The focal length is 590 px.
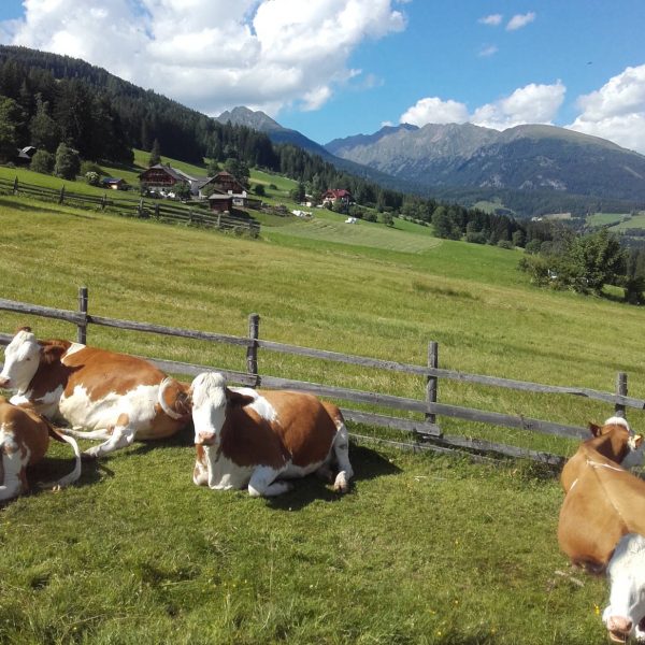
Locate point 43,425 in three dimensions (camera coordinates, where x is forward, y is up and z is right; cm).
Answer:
(655, -115, -311)

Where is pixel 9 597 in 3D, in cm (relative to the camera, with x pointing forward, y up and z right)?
(432, -202, -230)

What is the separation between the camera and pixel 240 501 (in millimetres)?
6363

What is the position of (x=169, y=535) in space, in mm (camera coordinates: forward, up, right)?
(5488, -1993, -1431)

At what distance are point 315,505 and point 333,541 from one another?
775mm

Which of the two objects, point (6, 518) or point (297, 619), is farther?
point (6, 518)

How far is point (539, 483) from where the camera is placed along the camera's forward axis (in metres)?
7.85

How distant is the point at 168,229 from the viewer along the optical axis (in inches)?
1674

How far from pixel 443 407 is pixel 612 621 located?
417cm

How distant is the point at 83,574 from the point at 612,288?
71966 mm

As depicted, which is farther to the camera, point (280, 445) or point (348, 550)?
point (280, 445)

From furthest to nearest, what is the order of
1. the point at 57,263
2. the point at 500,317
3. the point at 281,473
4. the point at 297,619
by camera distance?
the point at 500,317
the point at 57,263
the point at 281,473
the point at 297,619

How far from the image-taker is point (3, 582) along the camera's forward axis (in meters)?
4.51

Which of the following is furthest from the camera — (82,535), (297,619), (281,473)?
(281,473)

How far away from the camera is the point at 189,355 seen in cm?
1283

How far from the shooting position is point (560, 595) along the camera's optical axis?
17.4ft

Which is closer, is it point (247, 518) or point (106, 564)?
point (106, 564)

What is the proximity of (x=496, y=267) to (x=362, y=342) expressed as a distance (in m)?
49.1

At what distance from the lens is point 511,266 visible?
68.7 metres

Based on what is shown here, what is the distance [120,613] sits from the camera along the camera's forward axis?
4.28 metres

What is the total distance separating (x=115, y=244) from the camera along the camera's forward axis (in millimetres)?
31016

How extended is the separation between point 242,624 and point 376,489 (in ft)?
10.2

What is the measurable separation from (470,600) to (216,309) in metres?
16.6
